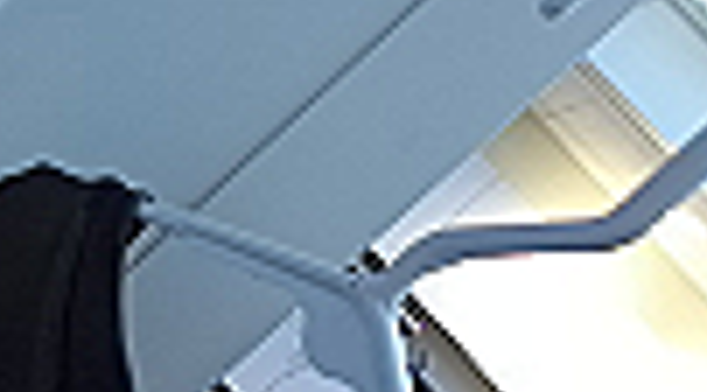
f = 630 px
<question>depth from camera for pixel column 311, row 185</question>
<answer>0.435 m</answer>
<question>Calculate the distance from pixel column 409, row 10 to pixel column 402, row 150.</question>
<answer>0.095 m</answer>
<question>What's the range from the camera to pixel column 374, row 31?</question>
<answer>0.414 m</answer>
<question>Give me the direct distance from pixel column 374, row 31 to pixel column 311, row 185.</question>
<answer>0.111 m</answer>
<question>Tell me how far into the scene pixel column 402, row 150 sits, measured from the camera.</question>
<answer>0.449 m</answer>
<question>depth of pixel column 409, row 10</question>
<answer>0.412 m</answer>
